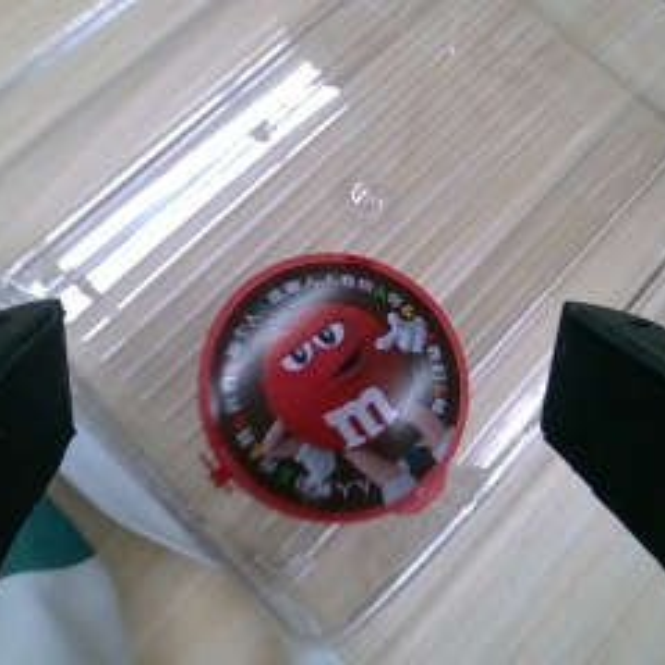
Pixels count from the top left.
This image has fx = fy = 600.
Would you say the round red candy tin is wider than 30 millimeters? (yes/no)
yes
